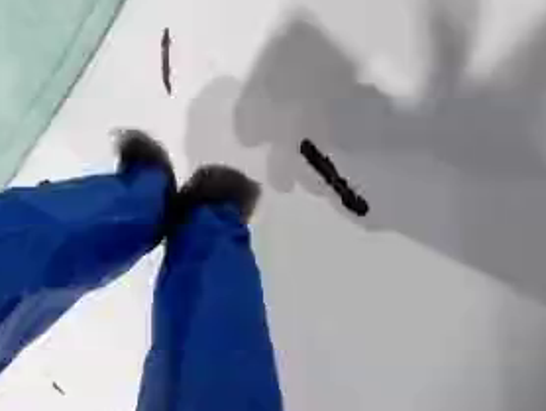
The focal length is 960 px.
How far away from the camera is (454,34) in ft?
0.438

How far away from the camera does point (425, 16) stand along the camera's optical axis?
13.5cm

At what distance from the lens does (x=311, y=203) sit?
15.8cm

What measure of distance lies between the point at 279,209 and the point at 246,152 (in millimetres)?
11

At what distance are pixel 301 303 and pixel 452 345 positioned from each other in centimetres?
2.8

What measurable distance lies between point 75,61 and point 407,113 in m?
0.072

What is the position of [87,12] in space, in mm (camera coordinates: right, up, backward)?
(-34, 35, -177)

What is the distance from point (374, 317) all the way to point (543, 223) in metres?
0.035

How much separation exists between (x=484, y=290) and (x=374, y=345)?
0.078 feet

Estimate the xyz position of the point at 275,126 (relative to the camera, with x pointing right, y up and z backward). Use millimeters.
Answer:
(0, 13, -158)

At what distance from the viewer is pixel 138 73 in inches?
6.88

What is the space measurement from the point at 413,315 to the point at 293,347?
0.087 feet

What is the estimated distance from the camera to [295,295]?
0.167 metres

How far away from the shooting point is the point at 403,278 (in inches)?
5.99

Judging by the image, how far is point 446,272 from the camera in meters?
0.147

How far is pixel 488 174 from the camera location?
0.450 feet

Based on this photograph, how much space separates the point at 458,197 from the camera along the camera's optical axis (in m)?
0.141

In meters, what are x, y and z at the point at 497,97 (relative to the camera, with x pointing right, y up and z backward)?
(0.029, 0.014, -0.132)
